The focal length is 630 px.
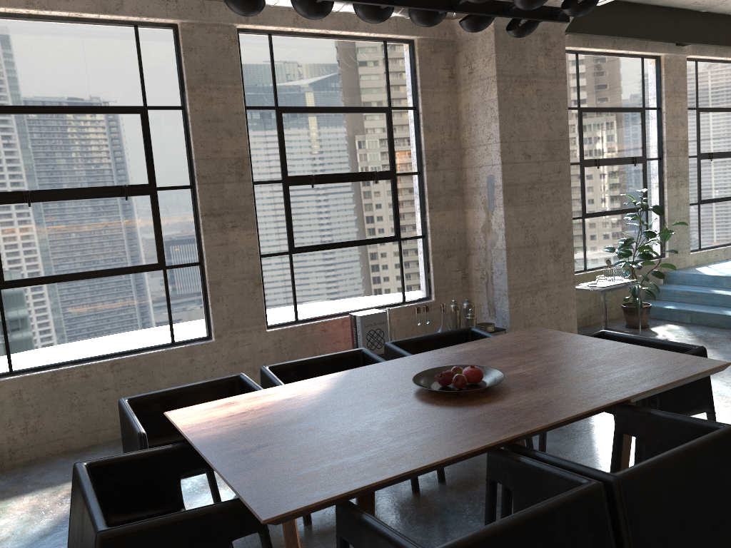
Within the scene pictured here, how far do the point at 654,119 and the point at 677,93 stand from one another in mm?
488

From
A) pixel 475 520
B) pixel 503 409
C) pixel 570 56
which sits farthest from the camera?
pixel 570 56

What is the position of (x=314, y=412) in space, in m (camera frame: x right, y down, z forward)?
(-0.23, 0.61, 2.82)

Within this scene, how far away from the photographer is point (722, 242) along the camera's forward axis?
8.83 metres

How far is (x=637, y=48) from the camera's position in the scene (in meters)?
7.50

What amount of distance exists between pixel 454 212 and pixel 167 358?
309cm

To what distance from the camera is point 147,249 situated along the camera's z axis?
16.3ft

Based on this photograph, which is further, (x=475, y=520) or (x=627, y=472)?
(x=475, y=520)

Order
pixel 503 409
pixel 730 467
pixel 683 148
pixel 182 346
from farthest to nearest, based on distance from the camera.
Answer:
pixel 683 148
pixel 182 346
pixel 503 409
pixel 730 467

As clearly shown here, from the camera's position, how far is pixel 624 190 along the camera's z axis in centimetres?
774

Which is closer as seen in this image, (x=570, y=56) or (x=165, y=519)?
(x=165, y=519)

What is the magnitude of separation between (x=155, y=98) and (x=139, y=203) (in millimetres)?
829

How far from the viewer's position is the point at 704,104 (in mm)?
8434

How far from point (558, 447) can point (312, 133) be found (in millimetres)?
3298

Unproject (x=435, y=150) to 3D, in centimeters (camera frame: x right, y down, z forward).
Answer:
(69, -121, 621)

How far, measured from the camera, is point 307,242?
5.66 metres

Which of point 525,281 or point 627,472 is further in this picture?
point 525,281

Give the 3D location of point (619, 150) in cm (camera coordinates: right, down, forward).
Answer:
(307, -150, 765)

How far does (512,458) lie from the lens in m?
2.31

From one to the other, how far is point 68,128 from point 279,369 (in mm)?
2481

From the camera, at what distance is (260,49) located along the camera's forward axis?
5.33 m

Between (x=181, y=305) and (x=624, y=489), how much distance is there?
3905mm

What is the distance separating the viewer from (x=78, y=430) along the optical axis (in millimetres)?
4733
